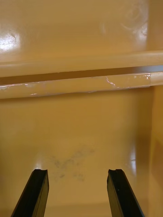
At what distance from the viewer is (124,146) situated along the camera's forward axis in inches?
9.31

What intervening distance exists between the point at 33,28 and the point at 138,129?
0.23 meters

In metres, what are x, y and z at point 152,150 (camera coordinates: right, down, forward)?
(0.130, 0.074, 0.234)

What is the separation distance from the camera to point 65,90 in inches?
5.73

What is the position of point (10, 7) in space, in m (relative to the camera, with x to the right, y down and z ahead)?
(-0.094, -0.137, 0.181)

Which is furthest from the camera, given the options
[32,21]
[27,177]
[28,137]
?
[27,177]

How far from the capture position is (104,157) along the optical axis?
241 millimetres

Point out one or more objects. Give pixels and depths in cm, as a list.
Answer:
- yellow bin [81,129]: 22.7 cm

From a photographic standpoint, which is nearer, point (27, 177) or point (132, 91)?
point (132, 91)

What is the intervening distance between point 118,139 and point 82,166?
82 millimetres

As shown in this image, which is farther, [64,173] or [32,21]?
[64,173]

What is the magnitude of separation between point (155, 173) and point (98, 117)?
144 millimetres

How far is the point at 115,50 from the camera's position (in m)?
0.20

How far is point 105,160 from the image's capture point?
243 mm

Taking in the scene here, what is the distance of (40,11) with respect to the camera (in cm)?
18.3

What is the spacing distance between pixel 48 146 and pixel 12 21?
19.9cm

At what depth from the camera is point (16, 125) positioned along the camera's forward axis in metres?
0.22

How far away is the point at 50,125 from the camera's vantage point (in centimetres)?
22.4
